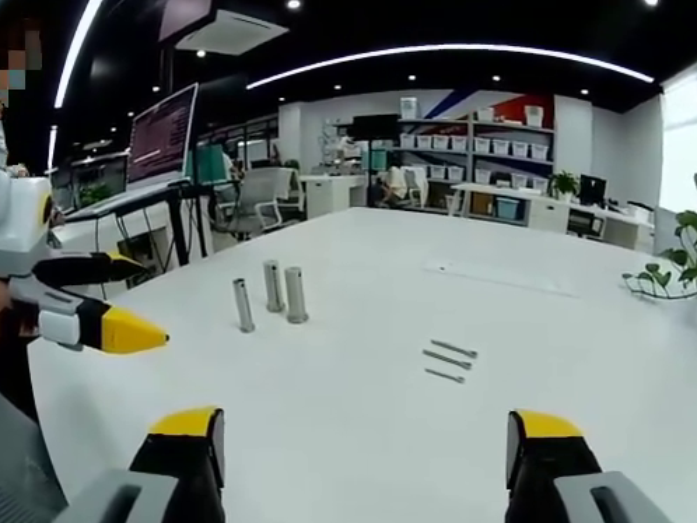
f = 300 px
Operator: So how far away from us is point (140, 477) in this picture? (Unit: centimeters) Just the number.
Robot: 6.7
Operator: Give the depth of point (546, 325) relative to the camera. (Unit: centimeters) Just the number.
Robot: 31.8
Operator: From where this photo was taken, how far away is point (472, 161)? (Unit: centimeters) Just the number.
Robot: 462.3
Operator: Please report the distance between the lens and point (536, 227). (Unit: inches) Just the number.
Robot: 93.5
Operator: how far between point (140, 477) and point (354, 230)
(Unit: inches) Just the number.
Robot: 30.9
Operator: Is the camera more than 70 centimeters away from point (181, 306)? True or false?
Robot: False
